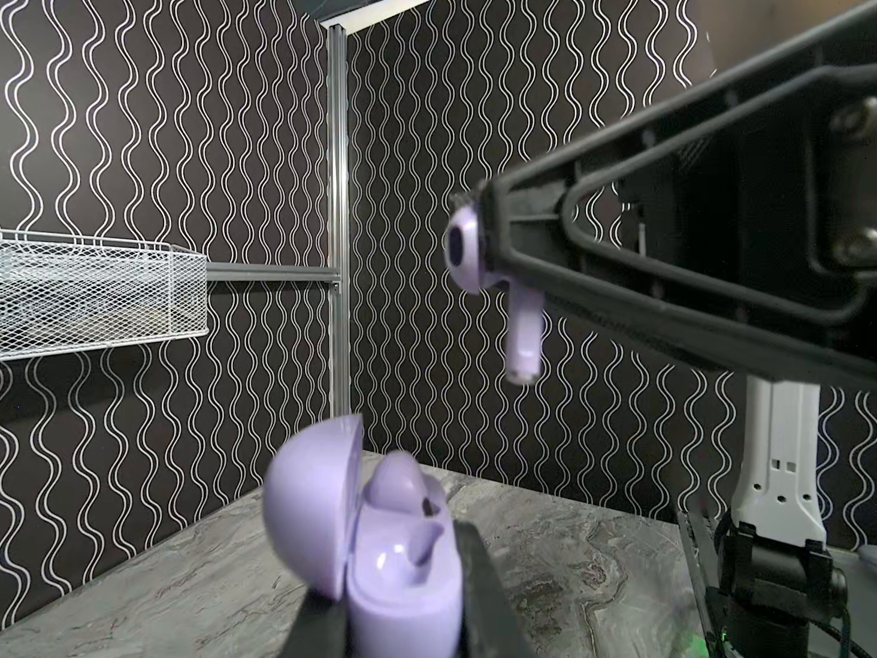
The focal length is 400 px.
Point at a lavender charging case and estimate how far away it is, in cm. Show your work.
Pixel: (366, 543)
Opposite edges: (325, 595), (451, 520)
Size in the image = √((451 − 325)² + (595 − 520)²) = 147 px
Physical size ≈ 2.6 cm
Depth = focal length × physical size ÷ size in the image = 400 × 2.6 ÷ 147 = 7.1 cm
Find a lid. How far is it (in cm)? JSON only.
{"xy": [314, 468], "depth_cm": 7.6}
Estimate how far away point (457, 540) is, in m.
0.085
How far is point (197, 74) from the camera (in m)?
0.693
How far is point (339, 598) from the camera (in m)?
0.069
